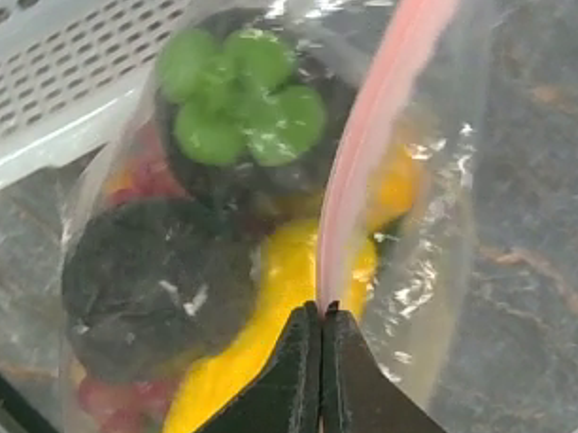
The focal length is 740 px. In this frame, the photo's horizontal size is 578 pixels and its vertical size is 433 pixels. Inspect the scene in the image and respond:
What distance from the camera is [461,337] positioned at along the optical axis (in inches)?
20.16

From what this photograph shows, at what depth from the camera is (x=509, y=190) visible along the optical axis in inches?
19.09

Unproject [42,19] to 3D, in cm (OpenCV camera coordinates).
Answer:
(-11.9, -9.5, 36.3)

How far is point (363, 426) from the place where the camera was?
86 mm

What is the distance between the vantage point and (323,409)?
0.097 m

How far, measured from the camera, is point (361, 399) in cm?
9.5

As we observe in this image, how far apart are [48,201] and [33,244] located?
26mm

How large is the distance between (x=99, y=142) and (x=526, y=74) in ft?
0.945

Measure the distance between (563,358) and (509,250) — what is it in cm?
11.2

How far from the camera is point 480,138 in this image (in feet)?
1.529

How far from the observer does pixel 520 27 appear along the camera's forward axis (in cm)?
45.0

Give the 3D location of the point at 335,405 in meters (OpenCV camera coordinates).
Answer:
(0.006, 0.024, 0.094)

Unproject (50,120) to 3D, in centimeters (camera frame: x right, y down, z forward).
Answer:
(-9.3, -3.8, 29.3)

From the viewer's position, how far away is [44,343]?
1.388 ft

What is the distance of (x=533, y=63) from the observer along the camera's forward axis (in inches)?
18.12
